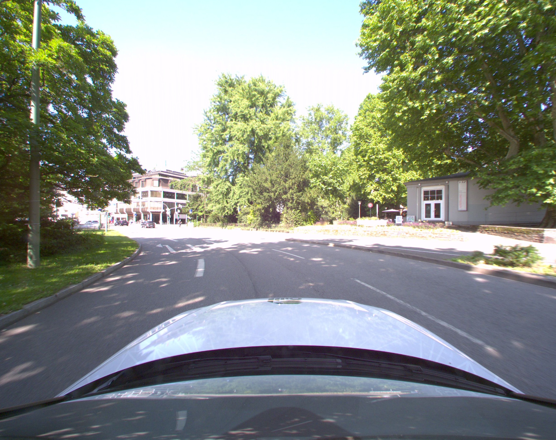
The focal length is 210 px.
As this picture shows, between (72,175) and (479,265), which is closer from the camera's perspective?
(479,265)

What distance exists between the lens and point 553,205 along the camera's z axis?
49.3 feet

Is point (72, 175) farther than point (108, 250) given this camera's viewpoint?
No

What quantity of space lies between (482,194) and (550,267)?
2069cm

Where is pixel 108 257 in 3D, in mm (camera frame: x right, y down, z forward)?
(-6563, 1456, 7865)

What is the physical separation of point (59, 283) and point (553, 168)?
950 inches

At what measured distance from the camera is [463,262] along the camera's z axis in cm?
611

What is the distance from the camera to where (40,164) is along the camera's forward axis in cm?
627

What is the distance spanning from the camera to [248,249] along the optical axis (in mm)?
10517

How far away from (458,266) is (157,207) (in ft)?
242

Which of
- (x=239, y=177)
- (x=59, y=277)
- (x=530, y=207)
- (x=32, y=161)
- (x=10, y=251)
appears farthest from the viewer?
(x=239, y=177)

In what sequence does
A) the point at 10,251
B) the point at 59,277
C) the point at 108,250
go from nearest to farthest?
1. the point at 59,277
2. the point at 10,251
3. the point at 108,250

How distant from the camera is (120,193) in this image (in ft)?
33.8

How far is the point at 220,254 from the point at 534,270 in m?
9.87

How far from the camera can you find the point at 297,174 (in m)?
22.0

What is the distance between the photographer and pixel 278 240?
52.8ft

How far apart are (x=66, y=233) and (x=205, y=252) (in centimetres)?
542

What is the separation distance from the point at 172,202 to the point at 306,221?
2325 inches

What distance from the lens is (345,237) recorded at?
53.6 feet

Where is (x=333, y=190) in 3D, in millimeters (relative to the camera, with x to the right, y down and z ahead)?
(7298, -3990, 29313)

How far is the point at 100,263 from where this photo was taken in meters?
6.98

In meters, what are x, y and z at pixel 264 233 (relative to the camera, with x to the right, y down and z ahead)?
(-1.84, 1.57, 22.18)

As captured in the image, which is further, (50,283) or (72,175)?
(72,175)
